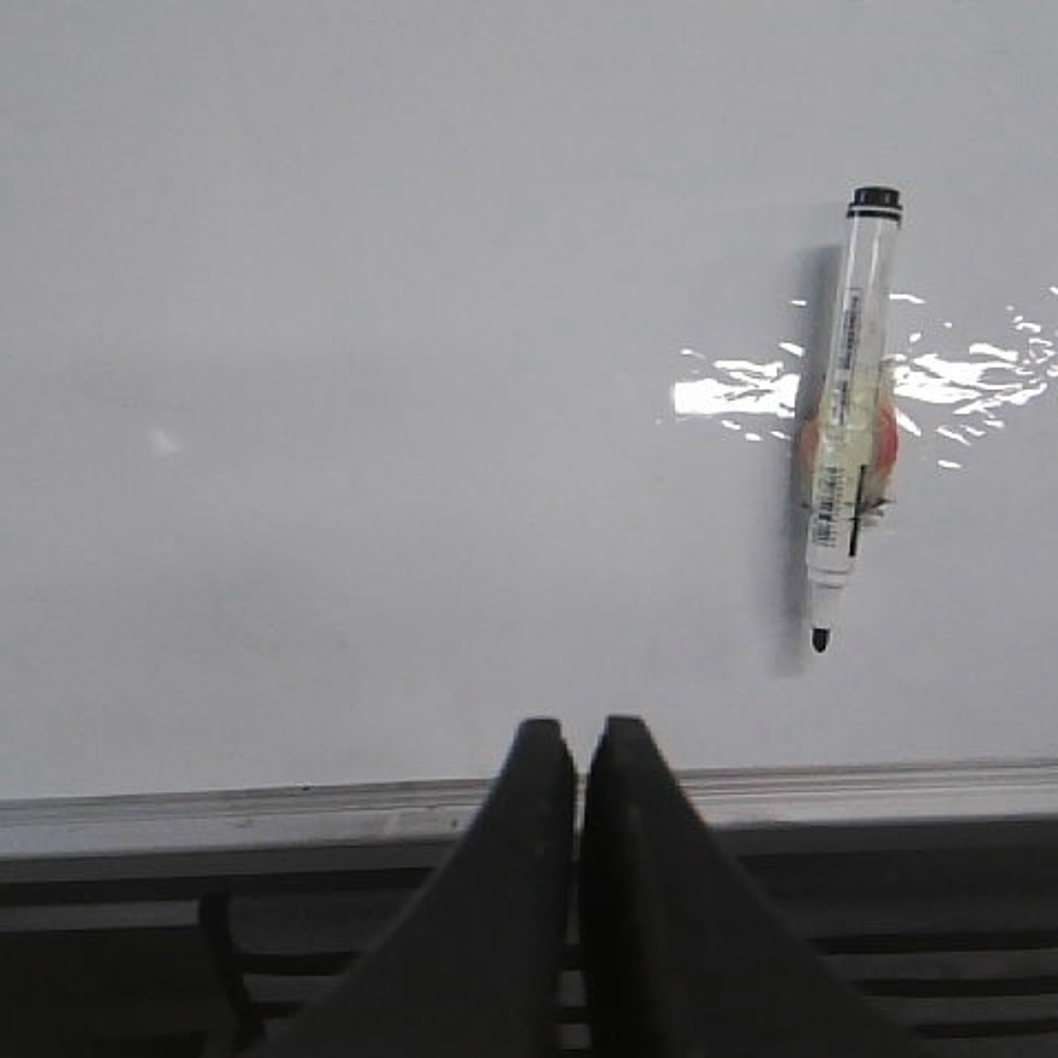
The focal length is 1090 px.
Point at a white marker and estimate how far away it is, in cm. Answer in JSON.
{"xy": [848, 403], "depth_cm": 31.8}
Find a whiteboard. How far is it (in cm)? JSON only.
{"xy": [341, 355], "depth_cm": 34.1}
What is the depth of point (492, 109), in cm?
33.2
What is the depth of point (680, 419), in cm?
34.3
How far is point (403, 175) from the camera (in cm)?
33.5
